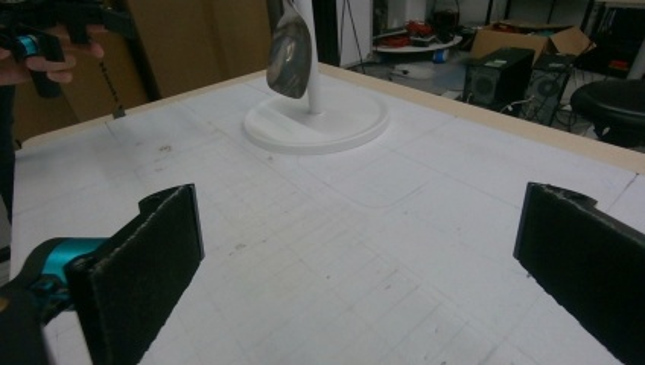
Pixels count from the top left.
Of the two, the gridded mat seen at (327, 251) and the white stand seen at (320, 123), the one nearest the camera is the gridded mat.
Looking through the camera, the hanging metal spatula seen at (291, 50) is about 38.1 cm away.
Between point (524, 140) and point (583, 60), the one that comes first in depth is point (524, 140).
Point (405, 304) is more remote from the camera than point (624, 283) by 16.1 cm.
Seen from the camera, point (46, 72) lies at a depth of 35.1 cm.
Seen from the camera, point (531, 32) lies at a depth of 256.7 cm.
The image puts point (577, 20) at a depth of 257.6 cm.
